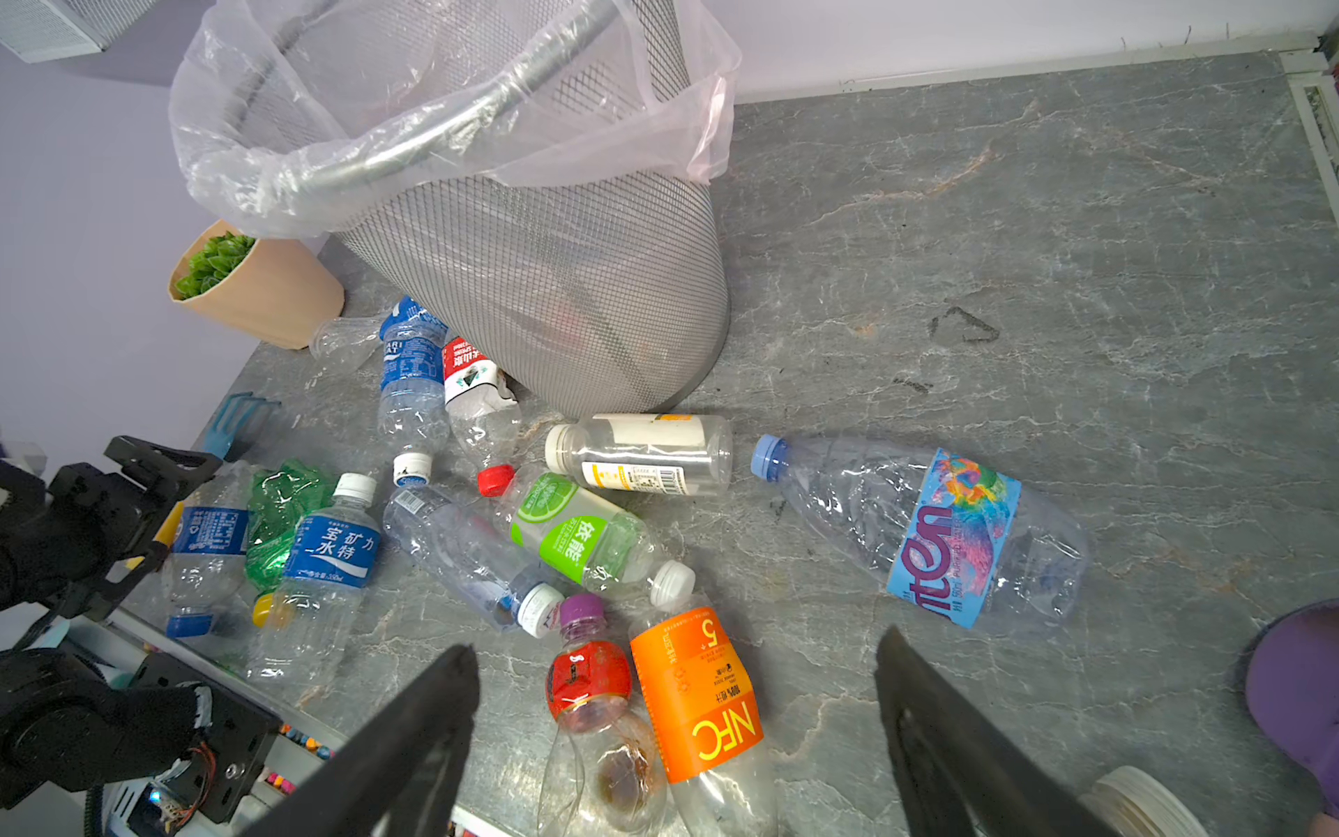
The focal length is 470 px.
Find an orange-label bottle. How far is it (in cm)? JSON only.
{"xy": [690, 669], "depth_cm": 28.3}
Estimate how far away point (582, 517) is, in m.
0.342
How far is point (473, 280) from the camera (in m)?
0.254
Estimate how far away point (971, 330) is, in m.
0.379
